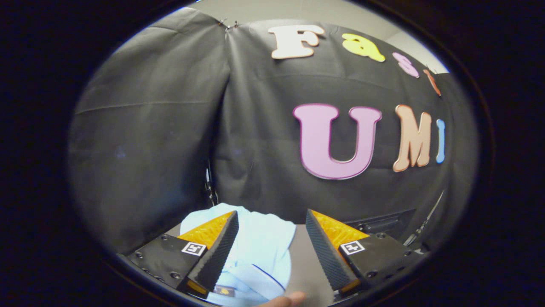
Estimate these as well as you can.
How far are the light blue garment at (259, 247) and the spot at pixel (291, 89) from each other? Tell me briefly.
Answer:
~56.1 centimeters
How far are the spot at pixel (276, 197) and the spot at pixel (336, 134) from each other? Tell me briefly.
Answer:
~36.6 centimeters
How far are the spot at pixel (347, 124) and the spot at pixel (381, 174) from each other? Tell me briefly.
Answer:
~27.8 centimeters
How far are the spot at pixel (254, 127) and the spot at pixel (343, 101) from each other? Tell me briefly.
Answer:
~35.2 centimeters
